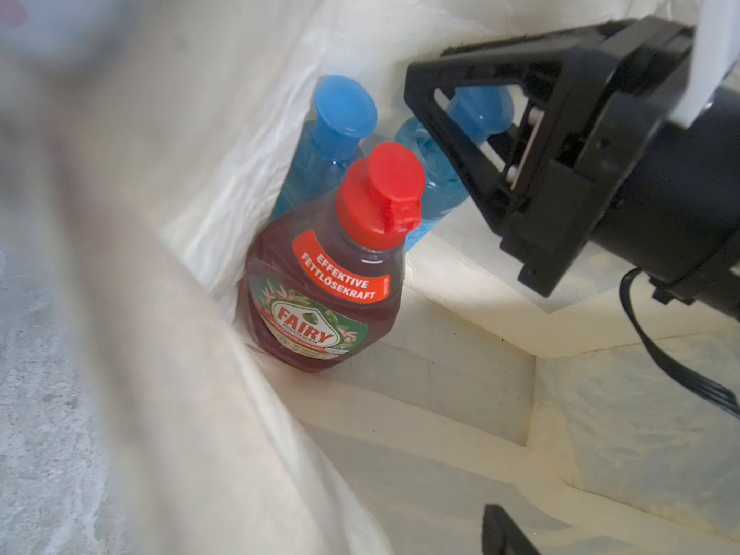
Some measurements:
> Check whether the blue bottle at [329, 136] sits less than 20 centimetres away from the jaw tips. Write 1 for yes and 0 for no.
1
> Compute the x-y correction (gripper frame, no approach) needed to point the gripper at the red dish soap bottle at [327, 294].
left by 2.6 centimetres; up by 2.7 centimetres
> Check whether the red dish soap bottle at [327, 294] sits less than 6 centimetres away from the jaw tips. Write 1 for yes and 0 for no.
0
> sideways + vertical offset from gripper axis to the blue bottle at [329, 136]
left by 2.7 centimetres; up by 8.6 centimetres
